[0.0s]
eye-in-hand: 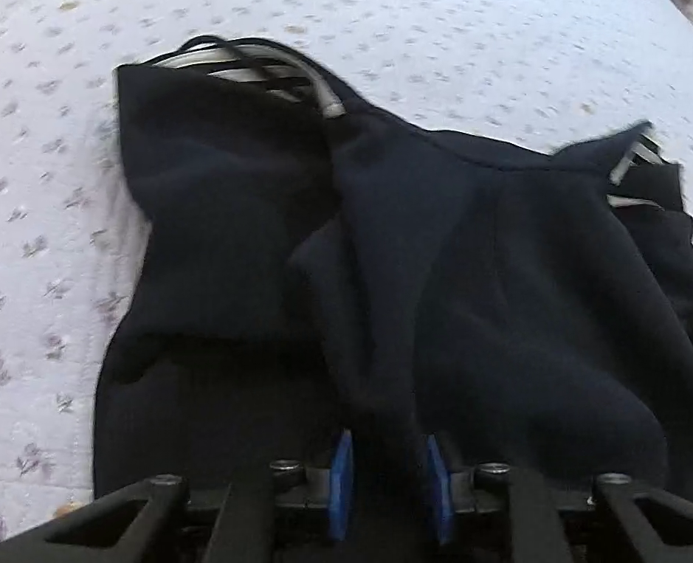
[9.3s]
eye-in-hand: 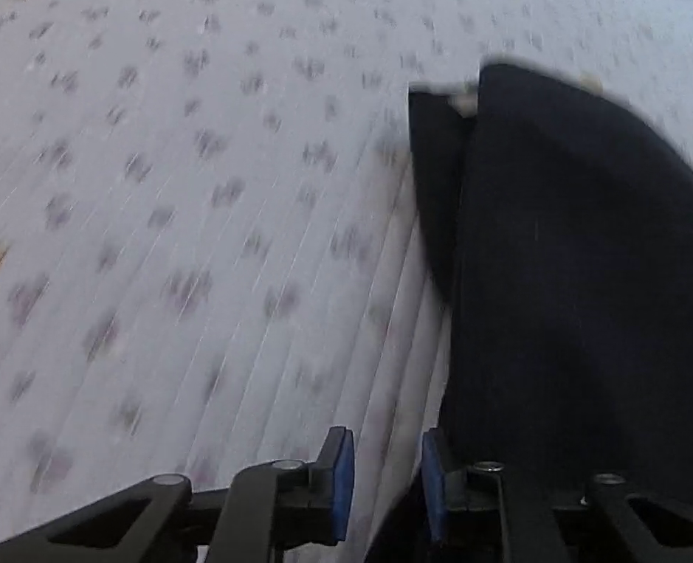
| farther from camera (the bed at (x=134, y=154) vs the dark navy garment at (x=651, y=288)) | The bed |
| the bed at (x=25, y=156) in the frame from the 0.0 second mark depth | 309 millimetres |
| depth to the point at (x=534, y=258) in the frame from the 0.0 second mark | 330 millimetres |
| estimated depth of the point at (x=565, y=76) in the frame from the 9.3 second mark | 382 millimetres |
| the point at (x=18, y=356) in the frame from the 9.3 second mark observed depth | 175 millimetres |
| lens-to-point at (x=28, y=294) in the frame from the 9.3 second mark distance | 188 millimetres |
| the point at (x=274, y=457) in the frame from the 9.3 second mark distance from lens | 182 millimetres |
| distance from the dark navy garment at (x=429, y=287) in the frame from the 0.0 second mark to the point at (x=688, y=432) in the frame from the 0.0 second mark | 189 millimetres |
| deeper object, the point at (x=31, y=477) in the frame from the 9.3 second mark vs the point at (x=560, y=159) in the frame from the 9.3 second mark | The point at (x=560, y=159) in the frame from the 9.3 second mark |
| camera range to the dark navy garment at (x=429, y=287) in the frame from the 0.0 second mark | 270 millimetres |
